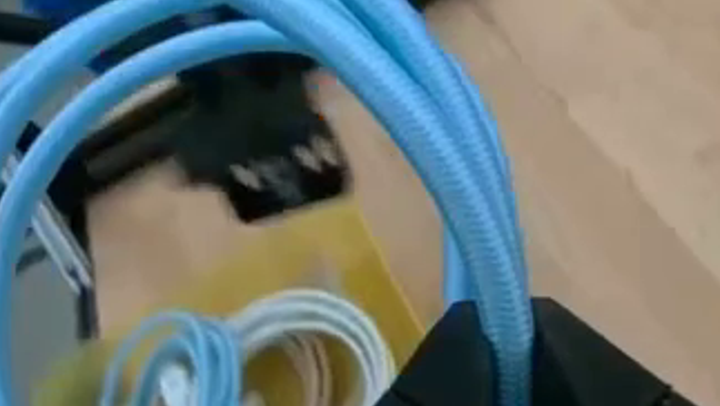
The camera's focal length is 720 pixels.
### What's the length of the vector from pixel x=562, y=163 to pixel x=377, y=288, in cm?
Around 16.6 centimeters.

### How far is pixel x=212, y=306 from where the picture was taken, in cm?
Around 57.2 centimeters.

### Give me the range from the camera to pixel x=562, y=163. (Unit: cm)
Around 52.6 centimeters.

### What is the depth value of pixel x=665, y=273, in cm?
Around 44.1 centimeters.

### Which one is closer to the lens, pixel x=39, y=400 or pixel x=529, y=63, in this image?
Pixel x=39, y=400.

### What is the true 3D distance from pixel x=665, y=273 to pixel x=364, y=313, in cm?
Around 19.4 centimeters.

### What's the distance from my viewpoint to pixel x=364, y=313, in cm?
Around 46.4 centimeters.

